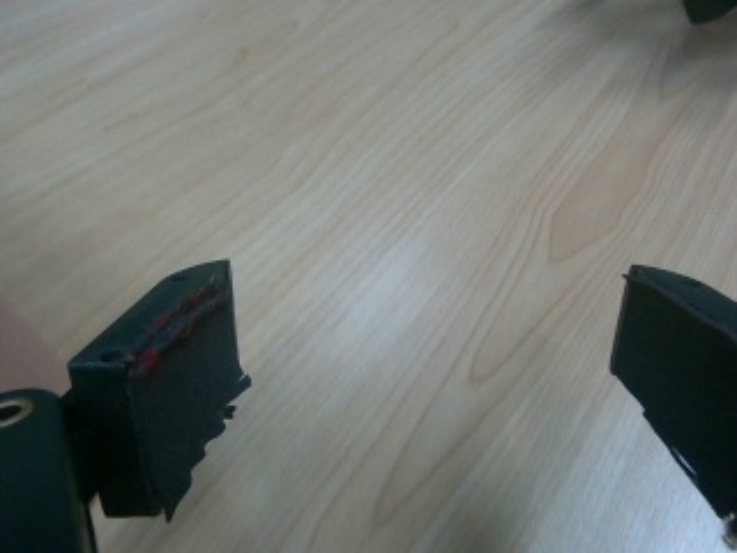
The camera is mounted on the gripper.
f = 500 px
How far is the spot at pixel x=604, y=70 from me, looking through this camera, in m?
That's 0.258 meters.
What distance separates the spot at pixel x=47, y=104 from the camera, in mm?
The spot at pixel x=47, y=104 sits about 279 millimeters away.
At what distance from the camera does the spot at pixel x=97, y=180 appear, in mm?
231 millimeters.
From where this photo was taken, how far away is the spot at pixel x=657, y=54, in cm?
Roughly 26.5 centimeters.
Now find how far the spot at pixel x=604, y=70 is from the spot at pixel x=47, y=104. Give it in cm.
It comes to 30.4 centimeters.
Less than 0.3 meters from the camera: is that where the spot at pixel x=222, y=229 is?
Yep
